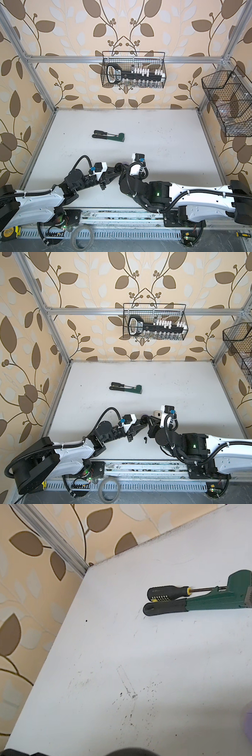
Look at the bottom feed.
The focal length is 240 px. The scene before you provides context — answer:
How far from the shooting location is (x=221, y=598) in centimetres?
38.1

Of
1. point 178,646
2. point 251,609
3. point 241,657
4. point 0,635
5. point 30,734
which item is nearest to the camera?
point 241,657

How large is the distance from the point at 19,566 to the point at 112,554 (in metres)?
0.275

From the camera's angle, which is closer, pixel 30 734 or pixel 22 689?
pixel 30 734

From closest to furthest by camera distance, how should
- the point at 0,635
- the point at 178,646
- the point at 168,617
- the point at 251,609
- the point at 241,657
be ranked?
the point at 241,657 → the point at 251,609 → the point at 178,646 → the point at 168,617 → the point at 0,635

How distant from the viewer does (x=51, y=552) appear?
84.8 cm

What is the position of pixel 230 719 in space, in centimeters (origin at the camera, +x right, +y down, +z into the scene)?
(13.2, 10.5, 28.4)

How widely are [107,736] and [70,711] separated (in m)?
0.127

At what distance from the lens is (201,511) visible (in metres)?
0.616

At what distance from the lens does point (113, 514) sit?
716 millimetres

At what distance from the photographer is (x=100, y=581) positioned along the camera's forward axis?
74.3 cm

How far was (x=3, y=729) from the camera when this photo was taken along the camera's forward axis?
64.4 centimetres

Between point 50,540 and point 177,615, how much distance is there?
559 millimetres

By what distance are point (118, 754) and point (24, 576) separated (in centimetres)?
73.7

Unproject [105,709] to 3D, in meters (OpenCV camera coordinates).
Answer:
(-0.034, 0.134, 0.437)

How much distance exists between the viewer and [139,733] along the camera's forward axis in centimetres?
36.2

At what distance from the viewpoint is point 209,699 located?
31.8 centimetres

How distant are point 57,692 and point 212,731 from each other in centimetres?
37.9

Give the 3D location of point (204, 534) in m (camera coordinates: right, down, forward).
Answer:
(0.181, -0.201, 0.547)

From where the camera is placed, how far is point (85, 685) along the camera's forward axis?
1.679ft

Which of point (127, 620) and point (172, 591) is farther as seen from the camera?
point (127, 620)

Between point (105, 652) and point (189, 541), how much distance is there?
0.308m

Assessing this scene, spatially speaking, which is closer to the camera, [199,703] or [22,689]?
[199,703]
